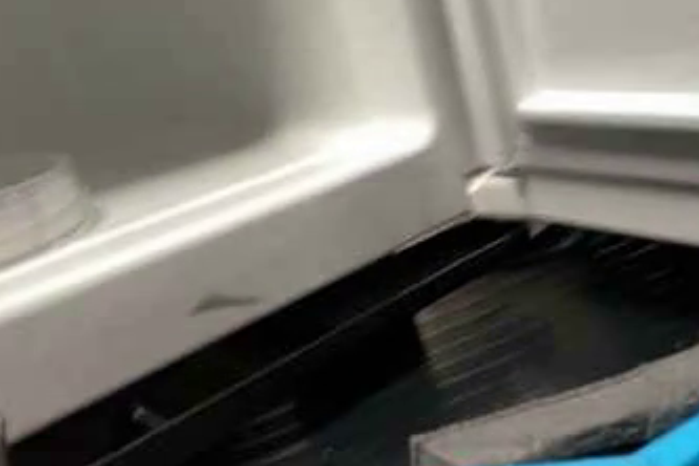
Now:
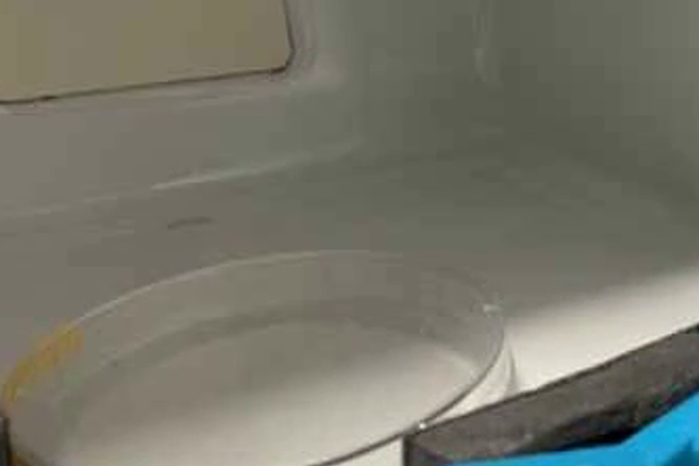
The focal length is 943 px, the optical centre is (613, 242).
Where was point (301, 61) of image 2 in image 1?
out of view
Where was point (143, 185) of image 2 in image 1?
out of view
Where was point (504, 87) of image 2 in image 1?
[97, 90]
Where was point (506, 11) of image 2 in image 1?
[82, 28]
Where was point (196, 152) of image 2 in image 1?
out of view
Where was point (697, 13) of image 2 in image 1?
out of view
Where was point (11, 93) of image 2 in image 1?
out of view
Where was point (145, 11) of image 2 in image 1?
out of view
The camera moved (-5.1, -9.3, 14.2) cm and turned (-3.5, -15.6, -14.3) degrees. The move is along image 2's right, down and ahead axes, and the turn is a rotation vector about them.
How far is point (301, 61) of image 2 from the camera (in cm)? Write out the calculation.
In image 1: out of view, so can't triangulate
Estimated depth ≈ 36.8 cm
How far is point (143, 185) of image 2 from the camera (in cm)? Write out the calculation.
In image 1: out of view, so can't triangulate
Estimated depth ≈ 35.2 cm
